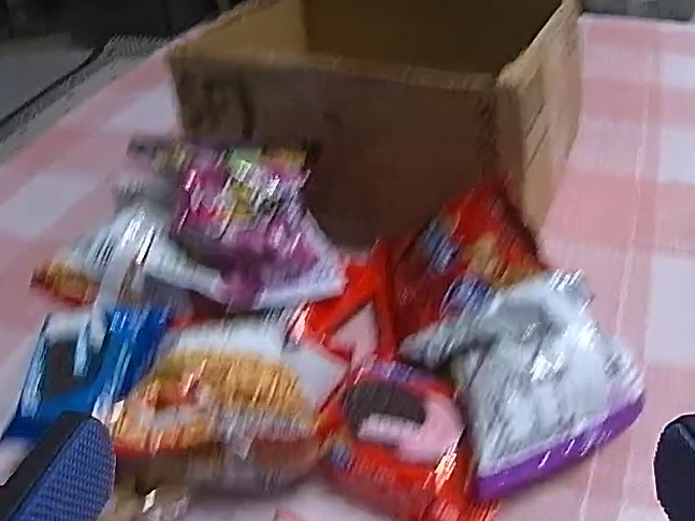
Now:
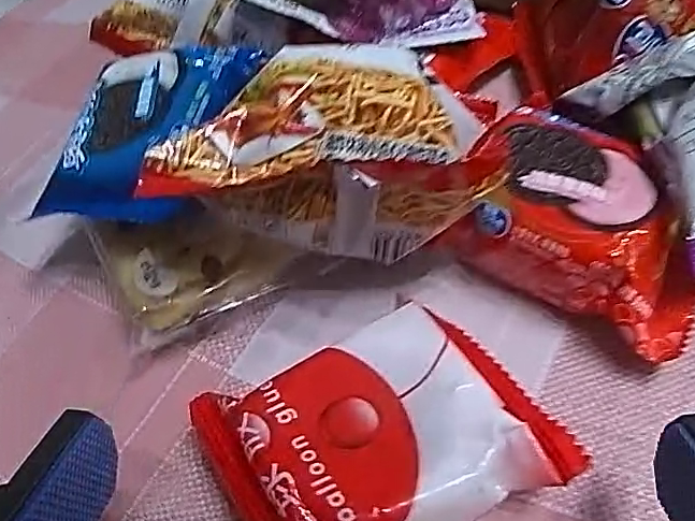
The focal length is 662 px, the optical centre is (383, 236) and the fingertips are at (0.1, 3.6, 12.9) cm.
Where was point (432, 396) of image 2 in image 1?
out of view
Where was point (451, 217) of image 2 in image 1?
[309, 458]
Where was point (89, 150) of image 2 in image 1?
[41, 399]
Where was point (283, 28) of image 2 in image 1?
[184, 291]
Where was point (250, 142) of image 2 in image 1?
[163, 412]
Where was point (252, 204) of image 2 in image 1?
[167, 457]
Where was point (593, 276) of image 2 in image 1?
[412, 498]
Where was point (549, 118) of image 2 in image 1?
[386, 370]
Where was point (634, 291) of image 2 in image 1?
[440, 509]
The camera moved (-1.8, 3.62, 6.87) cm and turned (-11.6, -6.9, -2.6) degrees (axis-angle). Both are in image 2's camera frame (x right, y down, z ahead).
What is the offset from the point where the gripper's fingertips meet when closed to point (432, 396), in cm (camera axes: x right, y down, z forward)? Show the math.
Match in image 1: out of view, so can't triangulate
Depth by eye ≈ 13.7 cm
Right of the camera = (x - centre x) * depth / focal length = (432 - 383) * 13.7 / 662 = 1.0 cm
Down from the camera = (y - centre y) * depth / focal length = (396 - 236) * 13.7 / 662 = 3.3 cm
Offset = (right, down, depth) - fingertips = (1.0, 3.3, 13.7) - (0.1, 3.6, 12.9) = (0.9, -0.3, 0.8) cm
Between the fingers? maybe
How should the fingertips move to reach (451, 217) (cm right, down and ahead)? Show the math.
Match in image 1: (309, 458)
Lens distortion: too large to triangulate
Depth by eye ≈ 16.1 cm
Right of the camera = (x - centre x) * depth / focal length = (451 - 383) * 16.1 / 662 = 1.7 cm
Down from the camera = (y - centre y) * depth / focal length = (217 - 236) * 16.1 / 662 = -0.5 cm
Offset = (right, down, depth) - fingertips = (1.7, -0.5, 16.1) - (0.1, 3.6, 12.9) = (1.6, -4.1, 3.2) cm
Between the fingers? no
